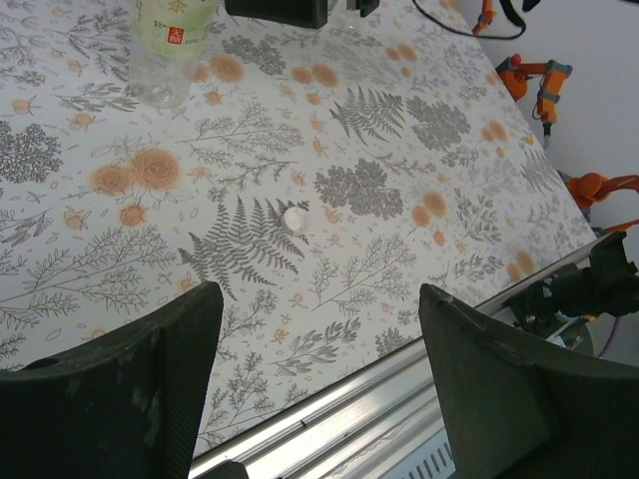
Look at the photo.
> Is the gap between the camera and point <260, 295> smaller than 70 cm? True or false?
True.
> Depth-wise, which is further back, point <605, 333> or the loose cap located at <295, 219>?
Point <605, 333> lies farther out.
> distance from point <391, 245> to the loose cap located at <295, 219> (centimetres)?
13.2 cm
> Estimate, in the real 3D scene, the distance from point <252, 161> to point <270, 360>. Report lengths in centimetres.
Estimated: 21.5 cm.
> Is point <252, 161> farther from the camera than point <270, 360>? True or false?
True.
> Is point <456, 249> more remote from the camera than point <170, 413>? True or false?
True.
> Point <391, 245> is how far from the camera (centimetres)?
Its depth is about 48.2 cm.
